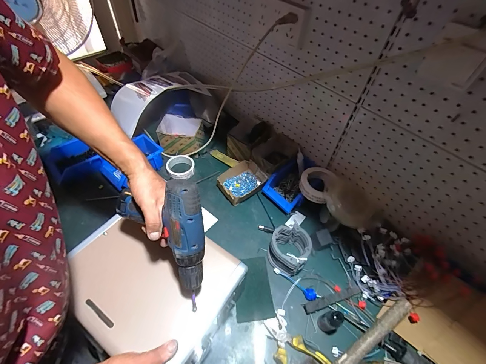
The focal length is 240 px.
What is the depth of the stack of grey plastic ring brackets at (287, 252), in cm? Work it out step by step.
Opposite edges: (294, 224), (293, 275)
Physical size ~ 13.5 cm
Apparent size = sqrt((294 - 293)**2 + (275 - 224)**2) = 51 px
Depth = focal length * physical size / apparent size = 240 * 13.5 / 51 = 63.5 cm
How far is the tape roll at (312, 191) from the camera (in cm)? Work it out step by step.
Opposite edges: (322, 167), (309, 200)
Physical size ~ 10.6 cm
Apparent size = sqrt((322 - 309)**2 + (200 - 167)**2) = 35 px
Depth = focal length * physical size / apparent size = 240 * 10.6 / 35 = 72.7 cm
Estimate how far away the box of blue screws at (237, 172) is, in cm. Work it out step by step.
Opposite edges: (223, 194), (259, 168)
Physical size ~ 14.7 cm
Apparent size = sqrt((259 - 223)**2 + (194 - 168)**2) = 44 px
Depth = focal length * physical size / apparent size = 240 * 14.7 / 44 = 80.2 cm
